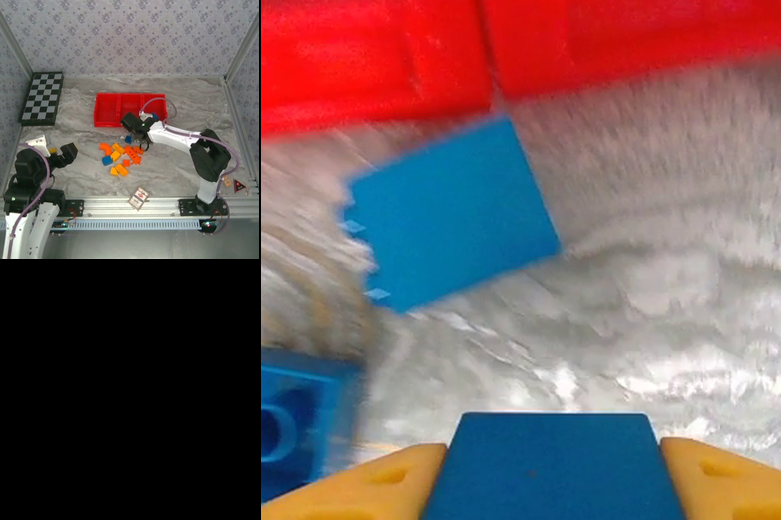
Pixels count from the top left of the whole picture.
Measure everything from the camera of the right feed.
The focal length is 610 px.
Input: Please determine how far apart the surface at (488,91) and the blue lego near (551,497) are. (in centimeters)
Output: ~9.0 cm
Input: Is it the case that the blue lego near (551,497) lies farther from the camera than the surface at (338,259)? Write 1 for yes and 0 for no.
Output: 0
Input: Report the point-to-point distance between the surface at (760,140) and the surface at (298,335). (in centimeters)
Output: ~13.1 cm
Input: What distance separates the surface at (403,107) from the camera, in centimeters?
Output: ~13.0 cm
